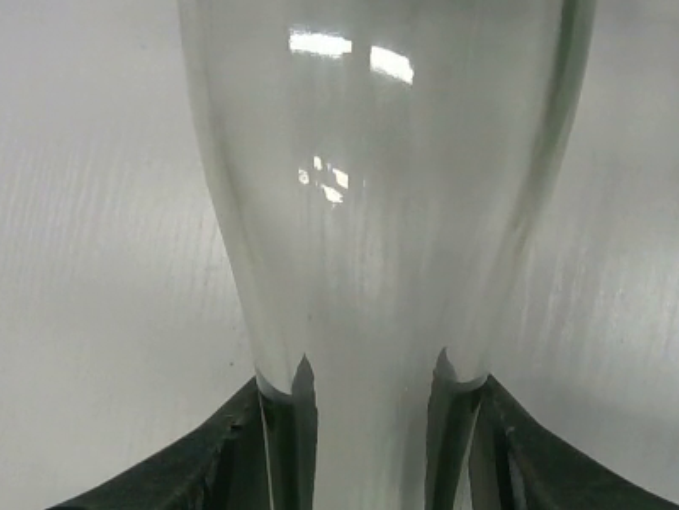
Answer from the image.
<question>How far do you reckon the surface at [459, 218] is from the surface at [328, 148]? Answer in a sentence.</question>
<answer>The surface at [328, 148] lies at a distance from the surface at [459, 218] of about 4.5 centimetres.</answer>
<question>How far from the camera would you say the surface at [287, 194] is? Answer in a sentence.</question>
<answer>The z-distance from the camera to the surface at [287, 194] is 20.8 centimetres.</answer>
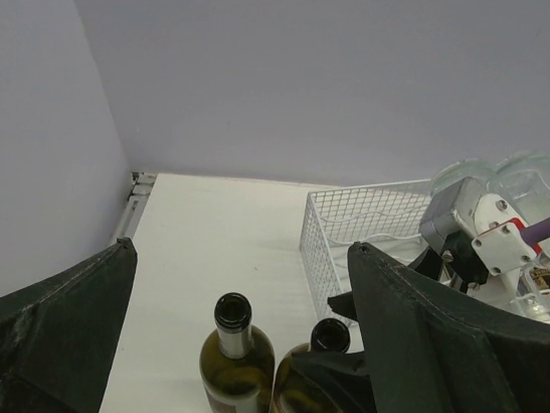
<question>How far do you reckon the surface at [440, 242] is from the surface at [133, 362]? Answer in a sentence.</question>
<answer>The surface at [133, 362] lies at a distance from the surface at [440, 242] of about 49.7 centimetres.</answer>
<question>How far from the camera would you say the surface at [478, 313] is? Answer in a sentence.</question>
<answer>The z-distance from the camera to the surface at [478, 313] is 8.2 centimetres.</answer>
